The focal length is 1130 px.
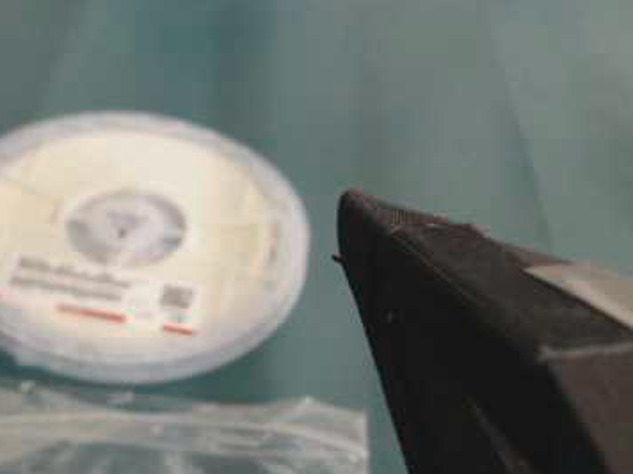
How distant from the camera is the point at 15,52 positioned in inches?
24.59

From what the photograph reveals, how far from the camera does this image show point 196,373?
480mm

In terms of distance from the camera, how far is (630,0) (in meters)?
0.762

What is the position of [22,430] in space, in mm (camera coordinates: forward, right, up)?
(446, -116, -77)

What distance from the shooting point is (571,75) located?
0.686 metres

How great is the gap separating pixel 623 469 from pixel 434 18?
0.650 meters

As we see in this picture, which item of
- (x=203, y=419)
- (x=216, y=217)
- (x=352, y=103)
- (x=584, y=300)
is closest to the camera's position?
(x=584, y=300)

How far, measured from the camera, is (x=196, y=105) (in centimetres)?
61.2

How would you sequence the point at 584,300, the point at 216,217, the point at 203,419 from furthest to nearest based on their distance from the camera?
1. the point at 216,217
2. the point at 203,419
3. the point at 584,300

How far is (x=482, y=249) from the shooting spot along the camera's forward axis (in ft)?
0.400

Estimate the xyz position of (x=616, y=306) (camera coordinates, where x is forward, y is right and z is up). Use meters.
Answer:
(0.101, 0.026, -0.006)

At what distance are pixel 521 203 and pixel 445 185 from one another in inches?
1.55

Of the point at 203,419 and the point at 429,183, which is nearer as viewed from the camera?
the point at 203,419

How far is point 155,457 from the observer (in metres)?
0.446

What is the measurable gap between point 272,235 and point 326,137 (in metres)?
0.092

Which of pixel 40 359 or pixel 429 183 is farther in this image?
pixel 429 183

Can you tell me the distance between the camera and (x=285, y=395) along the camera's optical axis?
48.0 cm

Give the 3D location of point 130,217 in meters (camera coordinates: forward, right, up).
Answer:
(0.531, -0.088, 0.009)

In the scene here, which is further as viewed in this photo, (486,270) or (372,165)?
(372,165)

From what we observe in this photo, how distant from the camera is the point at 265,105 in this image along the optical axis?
0.620 metres

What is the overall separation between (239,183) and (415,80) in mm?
152

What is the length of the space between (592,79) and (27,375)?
39.1 centimetres

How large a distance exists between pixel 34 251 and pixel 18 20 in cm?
20.2
